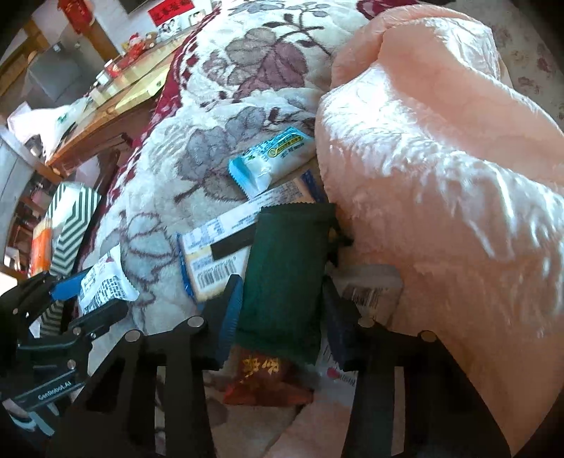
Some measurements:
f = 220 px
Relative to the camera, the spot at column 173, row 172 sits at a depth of 21.4 cm.
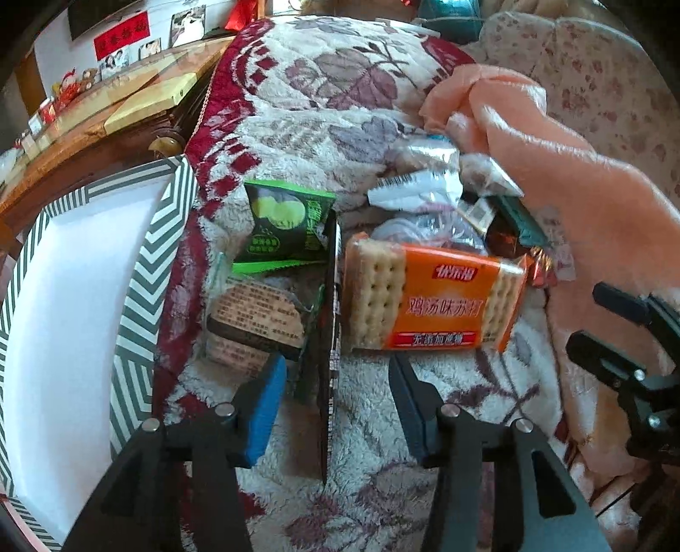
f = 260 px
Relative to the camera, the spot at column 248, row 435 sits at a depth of 6.6 cm.
